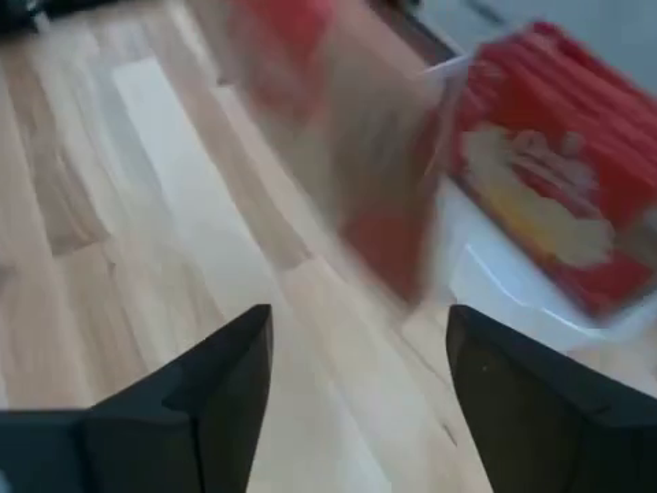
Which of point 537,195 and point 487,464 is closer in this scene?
point 487,464

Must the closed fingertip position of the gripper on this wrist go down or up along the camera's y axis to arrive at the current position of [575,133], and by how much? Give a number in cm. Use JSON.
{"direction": "up", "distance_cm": 8.2}

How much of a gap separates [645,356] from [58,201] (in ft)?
1.371

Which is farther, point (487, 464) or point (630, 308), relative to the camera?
point (630, 308)

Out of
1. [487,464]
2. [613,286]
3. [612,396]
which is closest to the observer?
[612,396]

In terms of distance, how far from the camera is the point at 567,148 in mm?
256

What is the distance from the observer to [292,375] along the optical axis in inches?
10.48

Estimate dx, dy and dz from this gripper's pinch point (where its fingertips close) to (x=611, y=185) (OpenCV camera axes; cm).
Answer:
(14.5, -5.2, 13.4)

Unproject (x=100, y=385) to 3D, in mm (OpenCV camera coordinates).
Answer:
(-136, 83, 260)

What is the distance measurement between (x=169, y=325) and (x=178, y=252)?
54 millimetres

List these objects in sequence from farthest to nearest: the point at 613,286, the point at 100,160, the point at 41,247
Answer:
the point at 100,160 → the point at 41,247 → the point at 613,286

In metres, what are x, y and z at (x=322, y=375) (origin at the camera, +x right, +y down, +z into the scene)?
(-0.004, 0.078, 0.266)

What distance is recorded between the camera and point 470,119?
0.303 meters

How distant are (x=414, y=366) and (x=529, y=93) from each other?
17.5 cm

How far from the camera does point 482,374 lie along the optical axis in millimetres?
87

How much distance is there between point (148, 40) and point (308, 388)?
370mm

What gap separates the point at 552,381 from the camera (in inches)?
2.69

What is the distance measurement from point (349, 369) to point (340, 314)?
0.121 feet

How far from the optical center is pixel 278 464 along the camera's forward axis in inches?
9.38

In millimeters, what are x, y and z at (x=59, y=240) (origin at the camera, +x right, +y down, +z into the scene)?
(-191, -4, 310)

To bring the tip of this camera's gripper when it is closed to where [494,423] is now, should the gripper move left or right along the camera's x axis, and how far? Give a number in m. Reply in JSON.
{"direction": "right", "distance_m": 0.022}

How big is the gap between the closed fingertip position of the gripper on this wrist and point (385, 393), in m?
0.166

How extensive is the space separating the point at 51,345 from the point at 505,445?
0.281 meters

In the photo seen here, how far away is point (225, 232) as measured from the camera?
320mm

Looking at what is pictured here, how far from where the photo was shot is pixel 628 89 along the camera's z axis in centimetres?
24.9

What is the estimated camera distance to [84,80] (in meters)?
0.397

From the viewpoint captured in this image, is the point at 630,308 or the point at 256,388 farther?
the point at 630,308
